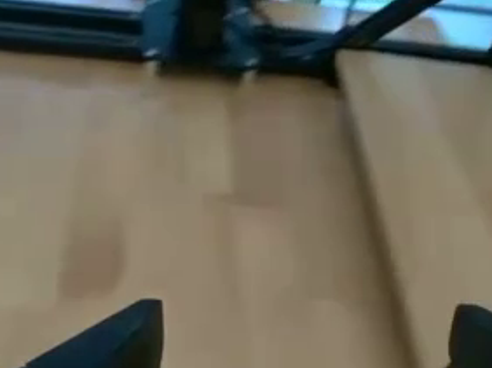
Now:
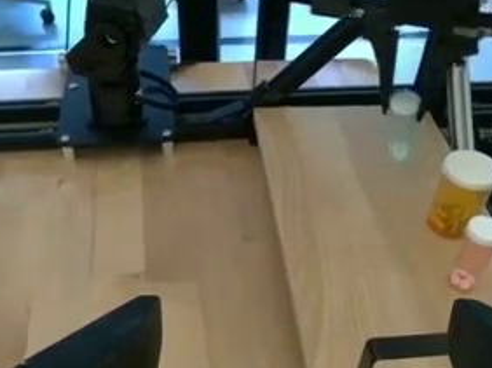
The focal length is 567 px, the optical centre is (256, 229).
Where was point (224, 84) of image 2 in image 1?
[298, 22]
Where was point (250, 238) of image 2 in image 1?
[332, 175]
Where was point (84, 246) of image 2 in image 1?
[172, 162]
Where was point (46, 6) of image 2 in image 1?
out of view
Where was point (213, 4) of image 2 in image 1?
out of view
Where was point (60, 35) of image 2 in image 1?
out of view
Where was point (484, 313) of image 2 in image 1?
on the gripper
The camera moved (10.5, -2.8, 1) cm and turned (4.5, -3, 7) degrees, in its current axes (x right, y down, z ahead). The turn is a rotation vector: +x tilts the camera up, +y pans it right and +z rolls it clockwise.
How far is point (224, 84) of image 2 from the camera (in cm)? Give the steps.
In image 1: (298, 22)
Lens distortion: small
Corrected for the turn = (298, 22) rotated by (-4.5, 3, -7) degrees = (304, 65)
Parallax in x = 304 − 224 = 80 px
Pixels from centre = 304 − 256 = 48 px
Depth = (focal length × move right − pixels from centre × move ahead) / parallax = (567 × 10.5 − 48 × 1) / 80 = (5953.5 − 48) / 80 = 5905.5 / 80 = 73.8 cm
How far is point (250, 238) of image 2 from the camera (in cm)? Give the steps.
In image 1: (332, 175)
Lens distortion: small
Corrected for the turn = (332, 175) rotated by (-4.5, 3, -7) degrees = (357, 209)
Parallax in x = 357 − 250 = 107 px
Pixels from centre = 357 − 256 = 101 px
Depth = (focal length × move right − pixels from centre × move ahead) / parallax = (567 × 10.5 − 101 × 1) / 107 = (5953.5 − 101) / 107 = 5852.5 / 107 = 54.7 cm
